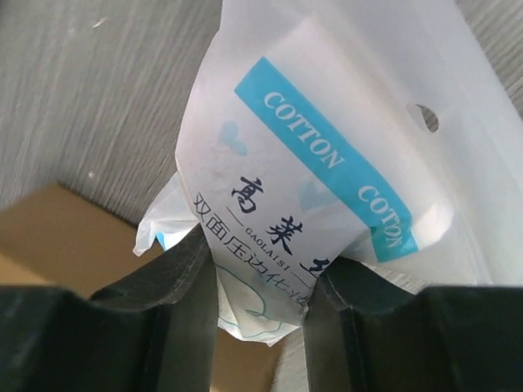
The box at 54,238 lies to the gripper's left.
